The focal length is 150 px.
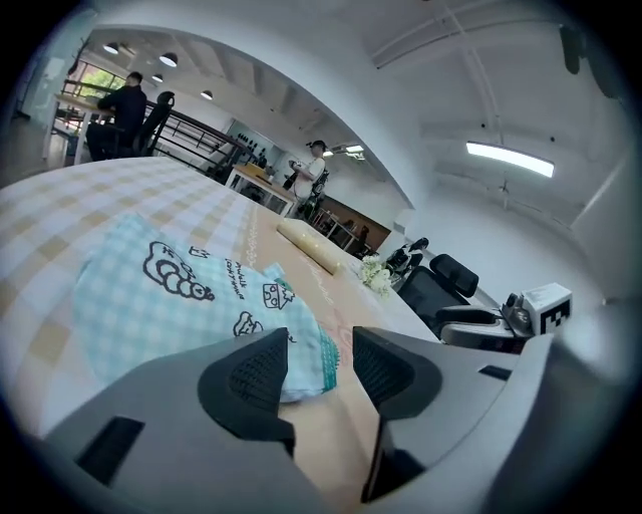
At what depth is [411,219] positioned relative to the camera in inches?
135.68

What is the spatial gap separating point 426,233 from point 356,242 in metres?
1.814

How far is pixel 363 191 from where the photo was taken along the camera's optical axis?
5198mm

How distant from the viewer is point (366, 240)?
4.404 metres

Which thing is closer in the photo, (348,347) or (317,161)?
(348,347)

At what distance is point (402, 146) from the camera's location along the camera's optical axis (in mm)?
2444

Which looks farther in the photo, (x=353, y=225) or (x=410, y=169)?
(x=353, y=225)

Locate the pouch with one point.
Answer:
[172,301]

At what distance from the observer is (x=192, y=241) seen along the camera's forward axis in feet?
0.619

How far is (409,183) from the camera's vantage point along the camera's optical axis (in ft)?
9.674

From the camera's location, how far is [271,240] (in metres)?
0.373

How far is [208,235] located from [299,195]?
2.168m

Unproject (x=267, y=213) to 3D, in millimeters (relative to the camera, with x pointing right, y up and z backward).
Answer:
(-207, 164, -552)

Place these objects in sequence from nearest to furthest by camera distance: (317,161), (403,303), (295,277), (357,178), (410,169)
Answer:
(295,277), (403,303), (317,161), (410,169), (357,178)

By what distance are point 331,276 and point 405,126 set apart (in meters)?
3.598

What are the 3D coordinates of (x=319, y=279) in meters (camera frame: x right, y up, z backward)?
(-0.004, -0.057, -0.356)

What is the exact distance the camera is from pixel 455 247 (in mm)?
2513

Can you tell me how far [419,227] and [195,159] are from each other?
6.303 meters
